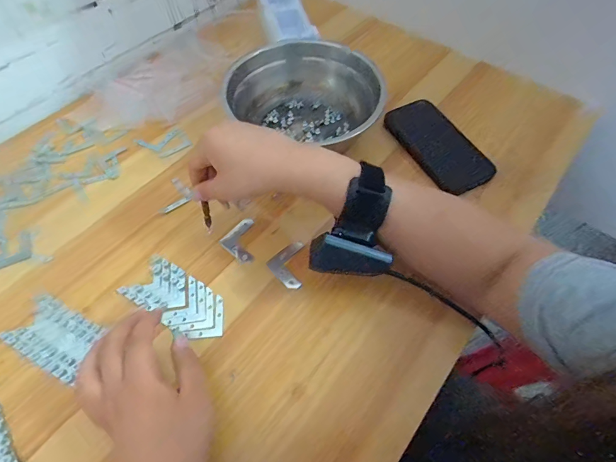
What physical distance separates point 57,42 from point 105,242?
29.7 cm

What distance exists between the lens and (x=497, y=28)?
1.134ft

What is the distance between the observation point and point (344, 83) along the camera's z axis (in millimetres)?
461

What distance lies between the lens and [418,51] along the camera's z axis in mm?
525

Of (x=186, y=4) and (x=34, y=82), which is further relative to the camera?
(x=186, y=4)

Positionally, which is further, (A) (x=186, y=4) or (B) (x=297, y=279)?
(A) (x=186, y=4)

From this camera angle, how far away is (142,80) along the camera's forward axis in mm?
522

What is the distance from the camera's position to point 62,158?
1.494 feet

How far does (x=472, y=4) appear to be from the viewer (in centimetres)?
36.0

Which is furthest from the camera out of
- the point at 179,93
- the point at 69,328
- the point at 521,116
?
the point at 179,93

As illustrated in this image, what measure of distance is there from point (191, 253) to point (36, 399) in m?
0.183

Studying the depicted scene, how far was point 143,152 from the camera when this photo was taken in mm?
448

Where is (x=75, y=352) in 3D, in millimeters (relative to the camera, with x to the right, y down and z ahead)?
(-217, 113, 332)

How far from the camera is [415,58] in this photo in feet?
1.767

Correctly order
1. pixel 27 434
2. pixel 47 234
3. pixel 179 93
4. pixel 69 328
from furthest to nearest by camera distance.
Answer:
1. pixel 179 93
2. pixel 47 234
3. pixel 69 328
4. pixel 27 434

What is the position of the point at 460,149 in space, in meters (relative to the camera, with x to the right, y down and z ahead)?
(0.194, -0.103, 0.451)

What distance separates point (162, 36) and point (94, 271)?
16.11 inches

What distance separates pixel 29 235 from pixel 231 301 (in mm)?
247

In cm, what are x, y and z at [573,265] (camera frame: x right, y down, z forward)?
(19.2, 2.5, 25.7)

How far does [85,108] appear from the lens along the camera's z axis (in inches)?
19.41

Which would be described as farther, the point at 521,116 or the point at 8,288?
the point at 521,116

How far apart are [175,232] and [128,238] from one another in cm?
5.1

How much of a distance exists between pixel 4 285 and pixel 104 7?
39.1 centimetres
